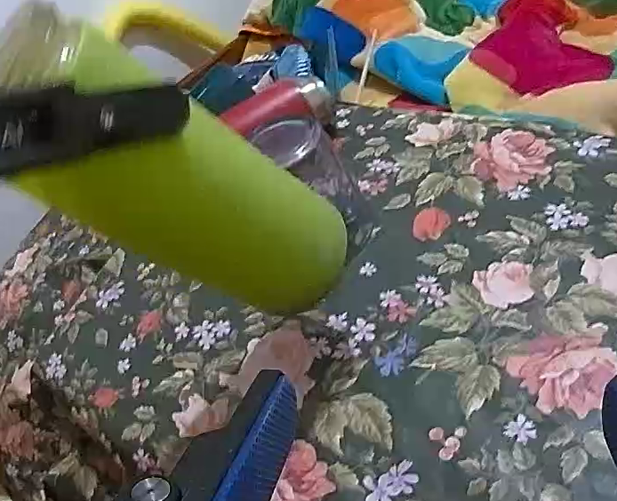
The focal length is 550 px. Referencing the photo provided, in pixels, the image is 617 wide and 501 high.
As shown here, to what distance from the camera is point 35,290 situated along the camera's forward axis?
56.0 centimetres

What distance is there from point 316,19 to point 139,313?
543 millimetres

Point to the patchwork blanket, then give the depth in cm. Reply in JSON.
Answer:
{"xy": [549, 12], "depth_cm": 61.0}

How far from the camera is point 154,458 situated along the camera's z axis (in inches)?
12.03

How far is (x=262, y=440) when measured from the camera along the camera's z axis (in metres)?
0.099

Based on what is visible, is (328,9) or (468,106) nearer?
(468,106)

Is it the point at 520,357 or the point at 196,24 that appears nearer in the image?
the point at 520,357

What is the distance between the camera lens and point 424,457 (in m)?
0.248

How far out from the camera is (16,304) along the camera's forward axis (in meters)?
0.567

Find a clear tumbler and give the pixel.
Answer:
(300, 146)

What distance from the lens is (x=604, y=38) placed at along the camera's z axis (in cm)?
58.8

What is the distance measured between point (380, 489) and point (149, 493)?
0.192 metres

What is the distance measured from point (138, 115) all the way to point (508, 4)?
0.704m

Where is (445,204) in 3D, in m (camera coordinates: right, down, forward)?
(0.090, -0.030, 0.355)

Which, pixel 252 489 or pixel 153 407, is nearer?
pixel 252 489

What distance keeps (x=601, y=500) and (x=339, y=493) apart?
0.125 metres

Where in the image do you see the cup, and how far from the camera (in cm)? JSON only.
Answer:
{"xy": [176, 181], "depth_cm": 18.1}

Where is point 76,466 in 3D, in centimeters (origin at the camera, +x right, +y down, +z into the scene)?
(-20.5, 17.6, 40.9)

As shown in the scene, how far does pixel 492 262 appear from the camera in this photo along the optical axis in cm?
30.9

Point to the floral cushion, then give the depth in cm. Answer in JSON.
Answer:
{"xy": [549, 368], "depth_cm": 25.2}

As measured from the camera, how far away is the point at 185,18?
1489 millimetres
